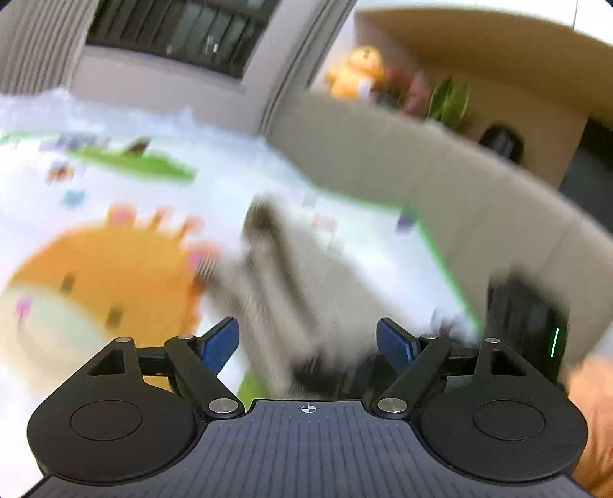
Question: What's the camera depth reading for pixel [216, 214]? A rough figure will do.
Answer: 41 cm.

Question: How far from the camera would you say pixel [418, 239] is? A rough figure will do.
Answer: 59 cm.

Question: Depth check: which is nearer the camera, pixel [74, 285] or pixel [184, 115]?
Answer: Pixel [74, 285].

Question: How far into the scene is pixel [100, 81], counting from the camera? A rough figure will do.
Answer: 128 cm.

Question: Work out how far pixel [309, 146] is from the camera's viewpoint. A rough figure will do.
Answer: 104 cm.

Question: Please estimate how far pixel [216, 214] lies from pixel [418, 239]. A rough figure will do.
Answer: 42 cm.

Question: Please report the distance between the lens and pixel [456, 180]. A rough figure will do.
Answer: 56 cm.

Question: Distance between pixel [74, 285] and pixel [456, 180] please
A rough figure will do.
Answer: 68 cm.

